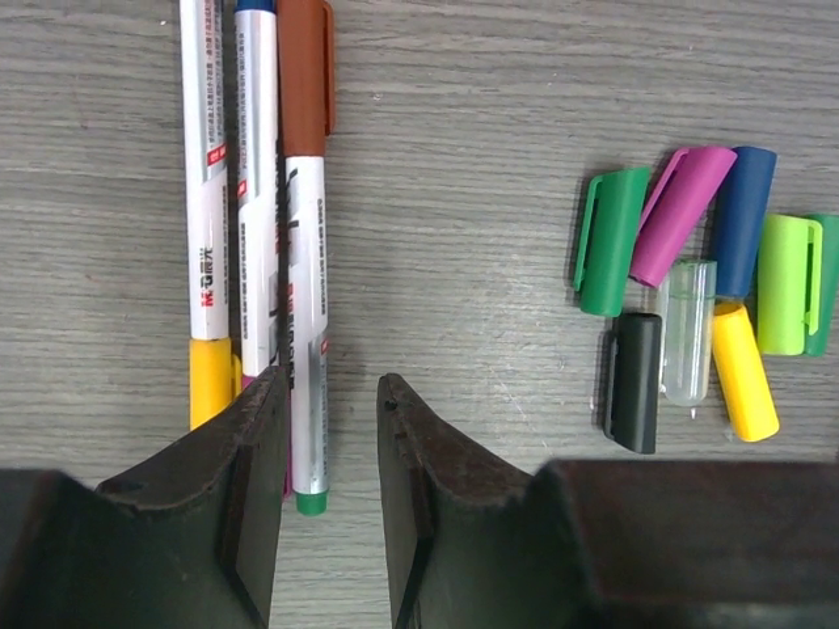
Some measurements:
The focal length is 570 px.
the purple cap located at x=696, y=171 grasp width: 0.014 m.
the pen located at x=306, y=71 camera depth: 0.140 m.
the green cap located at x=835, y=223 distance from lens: 0.159 m.
